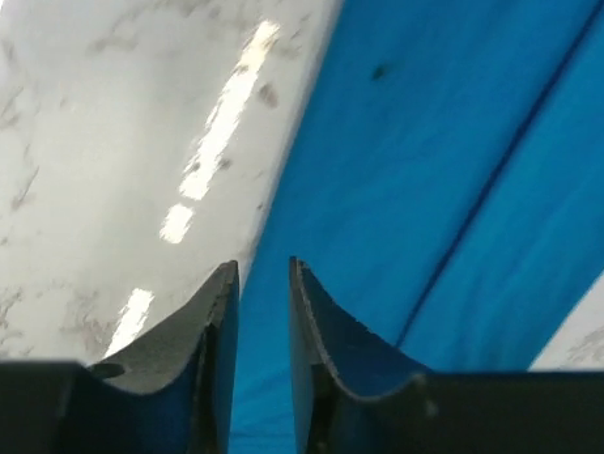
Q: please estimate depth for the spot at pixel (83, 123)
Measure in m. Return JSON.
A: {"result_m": 0.183}
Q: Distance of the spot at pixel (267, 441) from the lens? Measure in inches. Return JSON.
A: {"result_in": 13.0}
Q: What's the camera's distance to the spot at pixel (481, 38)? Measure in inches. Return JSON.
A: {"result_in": 8.3}
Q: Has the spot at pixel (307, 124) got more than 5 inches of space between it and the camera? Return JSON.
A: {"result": true}
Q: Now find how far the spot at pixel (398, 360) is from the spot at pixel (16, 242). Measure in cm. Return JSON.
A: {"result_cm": 17.9}
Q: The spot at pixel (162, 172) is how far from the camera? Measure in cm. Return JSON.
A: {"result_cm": 20.4}
